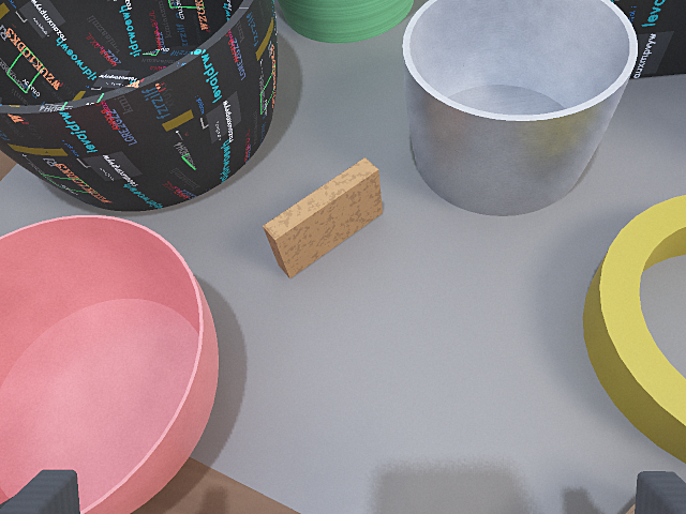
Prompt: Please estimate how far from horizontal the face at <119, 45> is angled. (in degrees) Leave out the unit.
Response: 72

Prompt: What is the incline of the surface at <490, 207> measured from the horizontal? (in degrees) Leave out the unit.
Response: 82

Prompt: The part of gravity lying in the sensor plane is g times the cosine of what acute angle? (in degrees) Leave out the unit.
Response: 57

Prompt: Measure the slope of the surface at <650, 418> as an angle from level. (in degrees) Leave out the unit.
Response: 90

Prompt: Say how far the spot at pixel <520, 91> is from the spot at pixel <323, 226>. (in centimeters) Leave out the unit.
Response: 12.5

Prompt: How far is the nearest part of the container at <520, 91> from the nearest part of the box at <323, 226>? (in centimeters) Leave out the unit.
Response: 2.2

